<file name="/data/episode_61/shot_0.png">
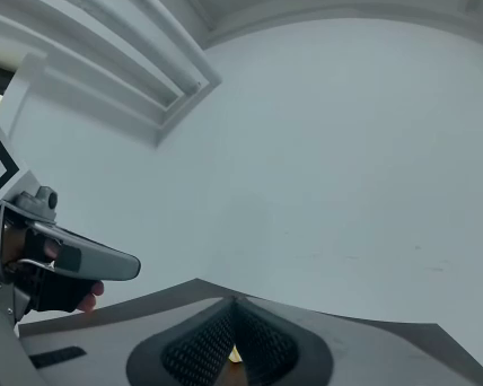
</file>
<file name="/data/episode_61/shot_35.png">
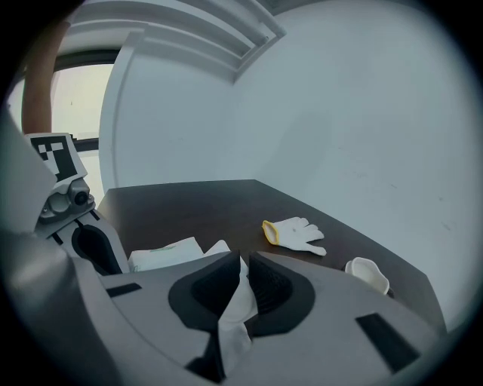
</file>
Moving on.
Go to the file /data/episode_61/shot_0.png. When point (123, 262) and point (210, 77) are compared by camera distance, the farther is point (210, 77).
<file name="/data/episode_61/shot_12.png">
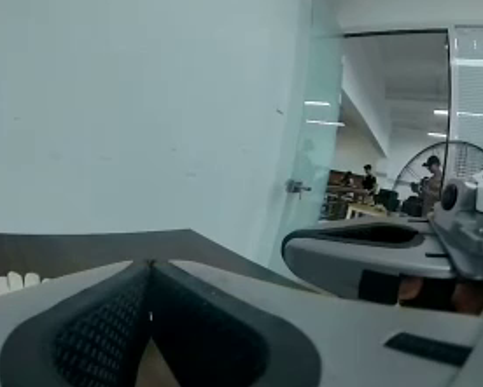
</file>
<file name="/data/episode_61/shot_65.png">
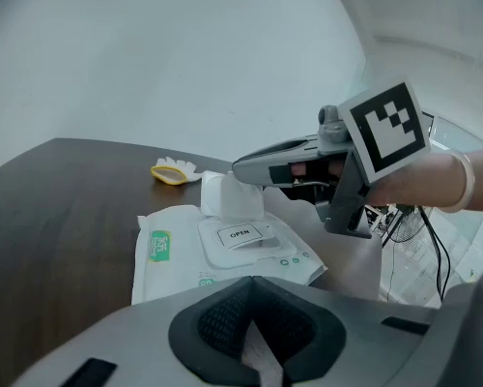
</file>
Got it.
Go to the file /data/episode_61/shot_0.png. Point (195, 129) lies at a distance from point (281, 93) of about 24.4 inches.
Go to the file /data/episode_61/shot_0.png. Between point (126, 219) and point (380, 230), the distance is 59.4 inches.
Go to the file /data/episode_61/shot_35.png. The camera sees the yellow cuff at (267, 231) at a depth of 10.7 inches.
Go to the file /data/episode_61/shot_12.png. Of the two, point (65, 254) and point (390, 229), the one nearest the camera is point (390, 229).
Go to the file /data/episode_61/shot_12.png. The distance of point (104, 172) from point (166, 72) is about 18.1 inches.
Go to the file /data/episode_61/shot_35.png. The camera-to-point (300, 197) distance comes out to 24.1 inches.
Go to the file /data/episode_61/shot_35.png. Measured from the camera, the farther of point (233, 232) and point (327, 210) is point (327, 210).
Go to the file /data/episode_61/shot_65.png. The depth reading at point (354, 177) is 4.2 inches.
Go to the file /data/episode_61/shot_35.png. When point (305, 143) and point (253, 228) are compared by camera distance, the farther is point (305, 143).
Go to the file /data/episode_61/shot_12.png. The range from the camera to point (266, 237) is 76.2 inches.
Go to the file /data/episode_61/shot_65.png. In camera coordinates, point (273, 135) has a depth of 39.1 inches.
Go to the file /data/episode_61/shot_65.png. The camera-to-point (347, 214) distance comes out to 5.3 inches.
